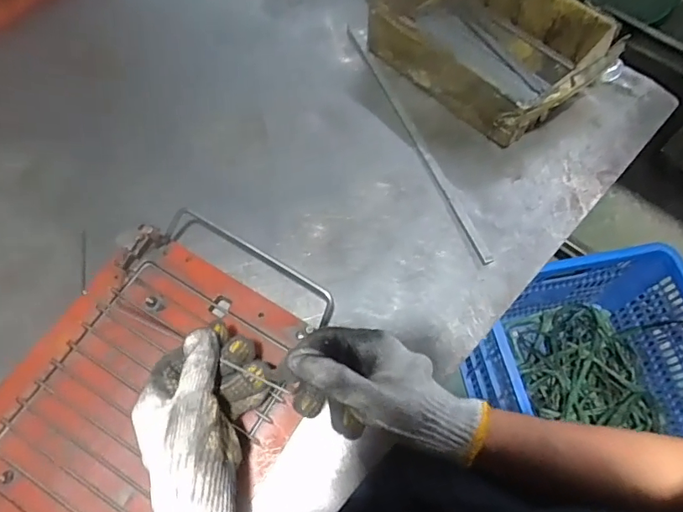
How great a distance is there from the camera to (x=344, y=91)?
0.590m

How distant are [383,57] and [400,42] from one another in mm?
60

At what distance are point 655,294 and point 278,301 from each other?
0.889 meters

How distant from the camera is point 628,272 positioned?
40.89 inches

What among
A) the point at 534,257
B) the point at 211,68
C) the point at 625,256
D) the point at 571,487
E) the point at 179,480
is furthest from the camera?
the point at 625,256

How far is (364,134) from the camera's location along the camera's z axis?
22.24 inches

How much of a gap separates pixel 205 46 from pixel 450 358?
1.531ft

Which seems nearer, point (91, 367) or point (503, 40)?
point (91, 367)

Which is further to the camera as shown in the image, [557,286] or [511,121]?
[557,286]

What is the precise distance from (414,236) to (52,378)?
1.207ft

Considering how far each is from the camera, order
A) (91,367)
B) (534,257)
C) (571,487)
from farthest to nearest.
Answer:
(534,257) > (91,367) > (571,487)

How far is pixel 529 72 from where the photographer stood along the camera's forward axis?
1.976 feet

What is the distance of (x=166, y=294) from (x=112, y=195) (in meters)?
0.147

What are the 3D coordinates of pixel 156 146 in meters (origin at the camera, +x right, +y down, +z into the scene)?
(-0.211, -0.125, 0.576)

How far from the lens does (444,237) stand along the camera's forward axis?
531mm

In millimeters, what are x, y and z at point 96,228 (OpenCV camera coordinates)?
(-258, -29, 532)

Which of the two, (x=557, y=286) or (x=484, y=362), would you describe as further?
(x=557, y=286)

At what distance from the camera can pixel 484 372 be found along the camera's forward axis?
1015mm

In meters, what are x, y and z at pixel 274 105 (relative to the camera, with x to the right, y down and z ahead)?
(-0.077, -0.174, 0.581)

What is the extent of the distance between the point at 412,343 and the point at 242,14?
18.43 inches

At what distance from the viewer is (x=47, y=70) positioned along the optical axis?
2.007 feet

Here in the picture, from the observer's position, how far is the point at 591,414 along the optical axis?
3.451 ft

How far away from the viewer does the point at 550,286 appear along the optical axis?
1.138 meters
